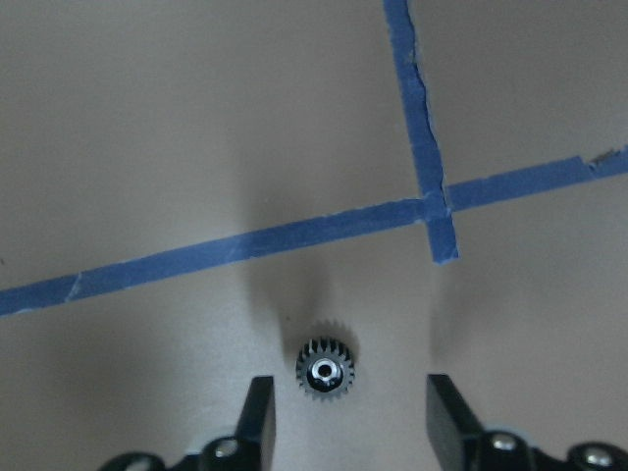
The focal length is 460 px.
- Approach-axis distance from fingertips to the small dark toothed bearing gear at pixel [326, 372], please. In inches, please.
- Counting only the direction the gripper points, the small dark toothed bearing gear at pixel [326, 372] is ahead of the jaw tips by 0.6 in.
